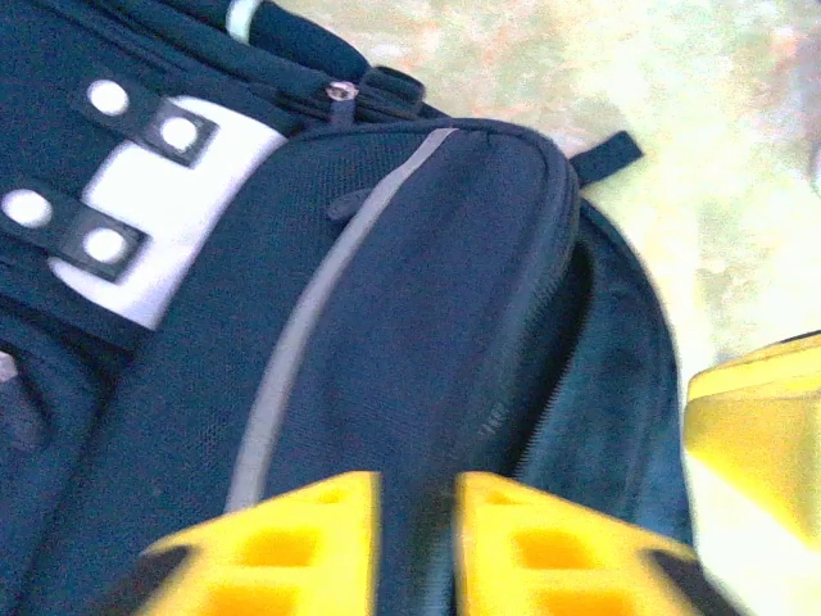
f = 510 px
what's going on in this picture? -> a yellow gripper is held over a dark navy bag with a grey stripe and an unzipped compartment, lying on a pale mottled surface with something yellow off to the right.
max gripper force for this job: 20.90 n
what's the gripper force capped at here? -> it's capped at 20.90 n.
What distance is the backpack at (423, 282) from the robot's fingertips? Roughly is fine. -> 4 cm
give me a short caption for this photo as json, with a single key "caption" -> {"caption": "a navy blue bag with an open zip on a pale mottled surface, seen from above yellow gripper fingers"}
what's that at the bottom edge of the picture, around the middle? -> those are the blurry yellow fingers of the gripper.
